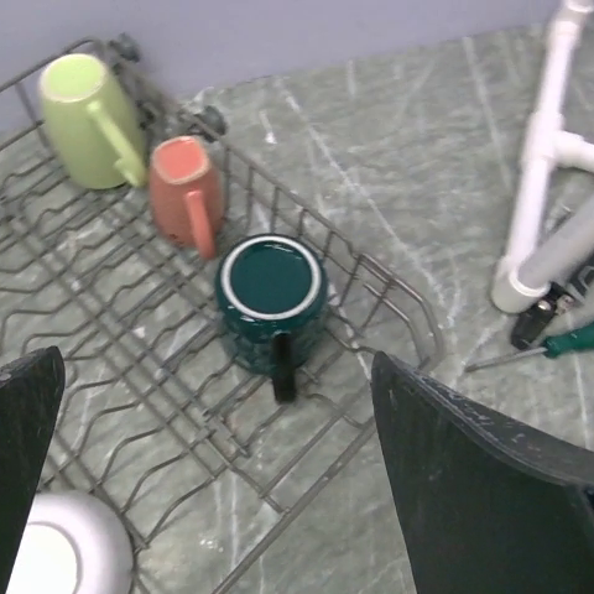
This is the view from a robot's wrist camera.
### Do I correct left or right to get aligned with the plain white bowl at (76,551)?
left

